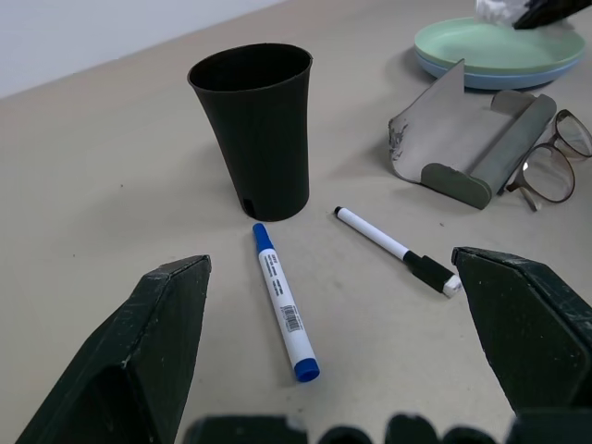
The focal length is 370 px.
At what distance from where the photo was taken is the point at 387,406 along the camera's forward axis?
167mm

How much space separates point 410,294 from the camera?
21.0 cm

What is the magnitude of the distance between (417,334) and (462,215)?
101 millimetres

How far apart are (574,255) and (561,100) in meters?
0.202

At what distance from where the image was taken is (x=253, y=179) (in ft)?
0.789

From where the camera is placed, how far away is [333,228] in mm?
253

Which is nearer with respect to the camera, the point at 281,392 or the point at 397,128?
the point at 281,392

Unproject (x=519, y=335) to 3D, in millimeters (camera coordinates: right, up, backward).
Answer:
(47, -23, -75)

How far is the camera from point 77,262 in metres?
0.250

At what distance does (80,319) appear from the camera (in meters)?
0.216

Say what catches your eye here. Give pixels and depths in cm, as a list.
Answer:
- matte black cup (254,129): 21.2 cm

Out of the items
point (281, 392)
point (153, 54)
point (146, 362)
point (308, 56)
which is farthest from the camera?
point (153, 54)

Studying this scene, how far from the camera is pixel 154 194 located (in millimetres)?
297

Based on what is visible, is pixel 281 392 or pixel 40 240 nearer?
pixel 281 392

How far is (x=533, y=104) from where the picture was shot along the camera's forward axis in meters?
0.298

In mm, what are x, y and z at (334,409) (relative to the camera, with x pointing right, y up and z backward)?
(18, -87, -169)

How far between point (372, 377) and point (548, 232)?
0.153m

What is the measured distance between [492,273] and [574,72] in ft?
1.366
